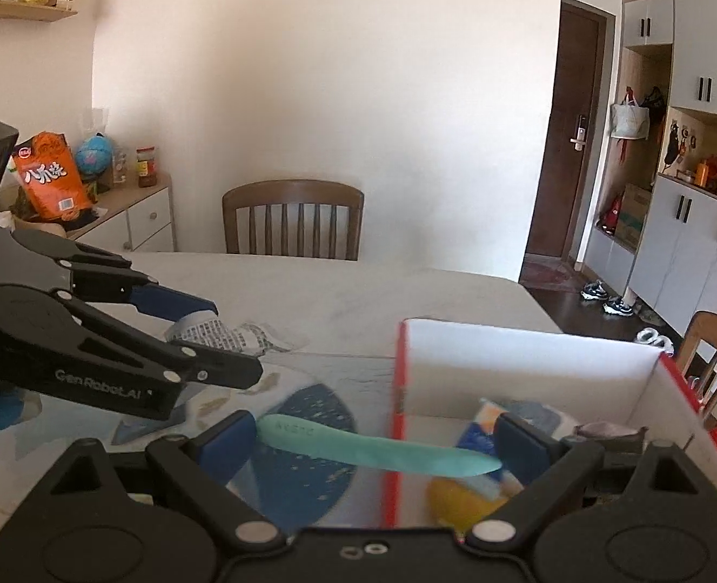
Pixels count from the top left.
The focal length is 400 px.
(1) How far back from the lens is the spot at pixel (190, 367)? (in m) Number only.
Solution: 0.157
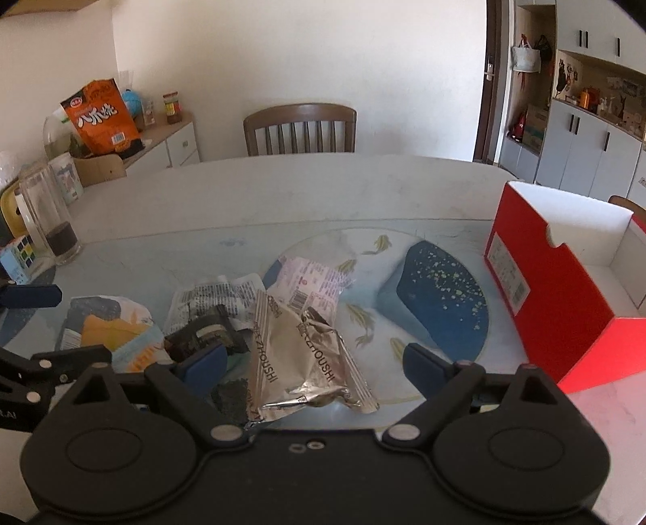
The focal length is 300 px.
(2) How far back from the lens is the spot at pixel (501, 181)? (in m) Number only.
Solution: 0.545
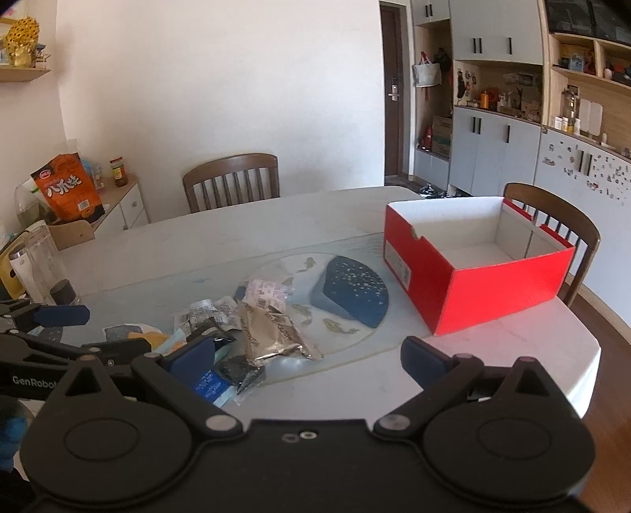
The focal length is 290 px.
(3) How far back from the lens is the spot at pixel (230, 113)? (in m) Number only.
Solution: 1.180
